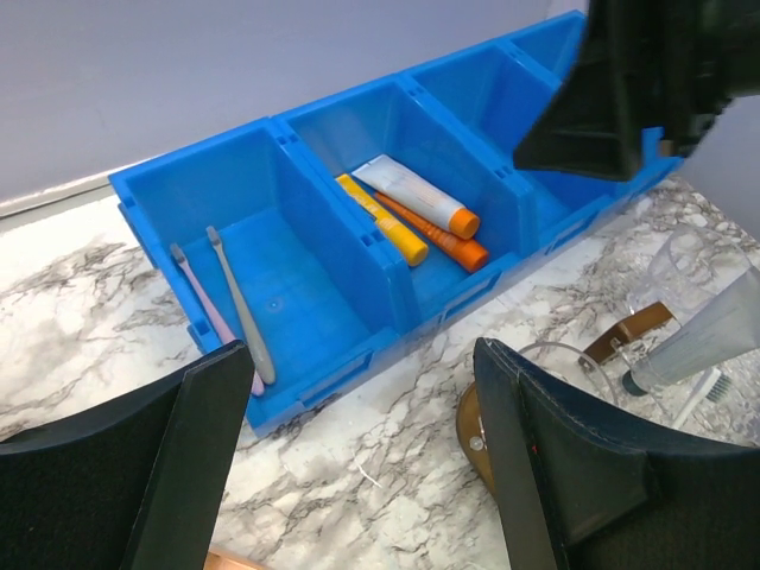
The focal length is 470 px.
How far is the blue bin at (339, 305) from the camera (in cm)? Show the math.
Actual size ≈ 25.0 cm
Edge pixels: (346, 92), (469, 308)
Size in the image = √((469 - 346)² + (308 - 92)²) = 249 px
Distance = focal length · actual size / size in the image = 470 · 25.0 / 249 = 47.2 cm
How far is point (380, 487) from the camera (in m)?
0.39
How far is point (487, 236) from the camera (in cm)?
48.3
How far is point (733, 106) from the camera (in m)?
0.58
